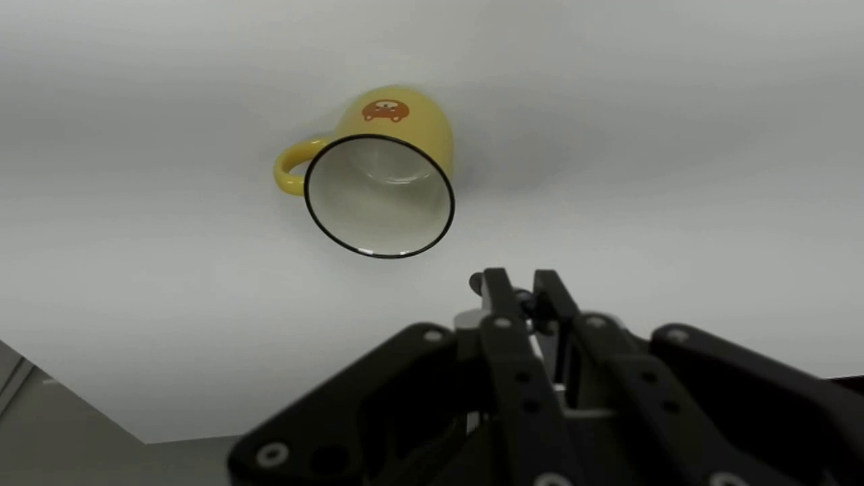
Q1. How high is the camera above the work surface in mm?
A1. about 333 millimetres

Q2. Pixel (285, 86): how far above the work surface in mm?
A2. about 0 millimetres

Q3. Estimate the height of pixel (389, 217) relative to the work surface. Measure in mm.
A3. about 55 millimetres

